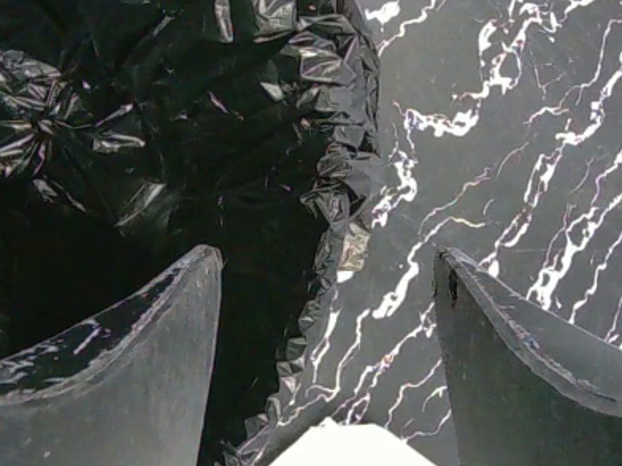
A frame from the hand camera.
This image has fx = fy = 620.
<question>Could you estimate how far point x=316, y=222 is from the camera? Use meters.</question>
<answer>~0.175 metres.</answer>
<question>Point x=495, y=419 is how far from the camera? Use meters.</question>
<answer>~0.095 metres.</answer>
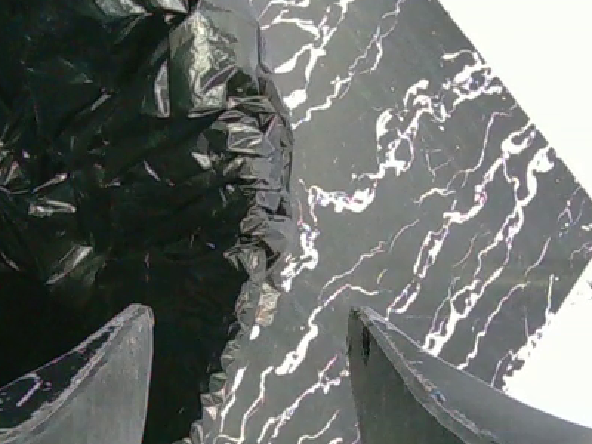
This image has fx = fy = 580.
<question>Could you estimate how far point x=452, y=259 is from the camera? Use meters.</question>
<answer>~0.566 metres.</answer>
<question>Point x=572, y=429 is how far from the camera? Use meters.</question>
<answer>~0.073 metres.</answer>
